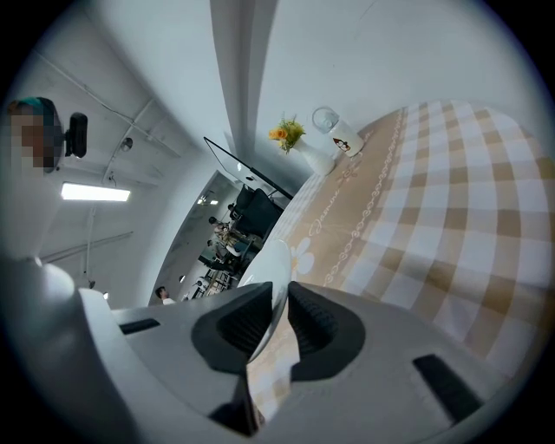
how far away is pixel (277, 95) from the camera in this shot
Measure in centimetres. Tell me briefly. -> Depth: 55.5 cm.
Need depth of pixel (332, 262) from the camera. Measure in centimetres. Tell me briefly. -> The depth is 24.5 cm.
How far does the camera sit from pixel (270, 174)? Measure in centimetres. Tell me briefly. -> Estimated at 189.7 cm.
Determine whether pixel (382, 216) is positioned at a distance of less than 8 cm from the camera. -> No.
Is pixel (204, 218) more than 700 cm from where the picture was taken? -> No.
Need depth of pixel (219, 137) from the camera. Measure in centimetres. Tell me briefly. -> 124.5 cm.
